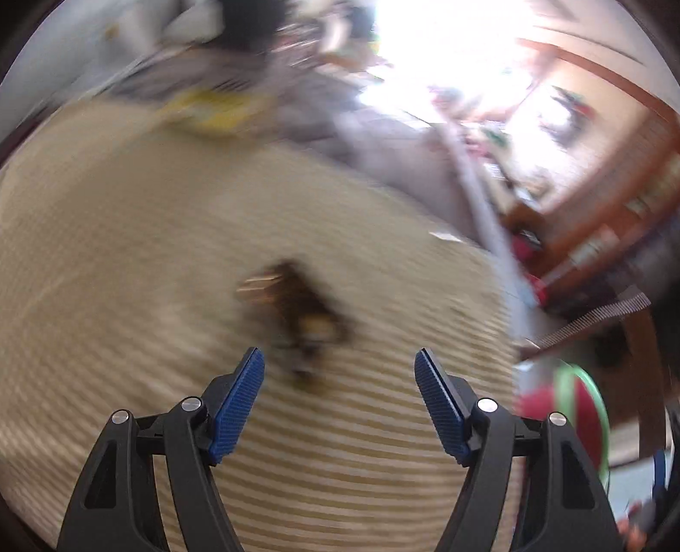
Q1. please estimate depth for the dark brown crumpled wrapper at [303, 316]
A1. 16.4 centimeters or so.

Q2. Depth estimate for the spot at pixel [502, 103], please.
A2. Maybe 280.5 centimeters.

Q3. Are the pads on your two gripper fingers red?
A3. No, the pads on my gripper fingers are blue.

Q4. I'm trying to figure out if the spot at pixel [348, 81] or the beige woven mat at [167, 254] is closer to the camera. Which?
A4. I'd say the beige woven mat at [167, 254].

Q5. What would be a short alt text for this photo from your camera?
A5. Blurry wrist view of a gripper over ridged beige fabric

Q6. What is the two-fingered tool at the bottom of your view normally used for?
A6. Grasping and picking up objects.

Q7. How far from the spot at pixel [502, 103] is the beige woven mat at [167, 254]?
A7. Best guess: 452.2 centimeters.

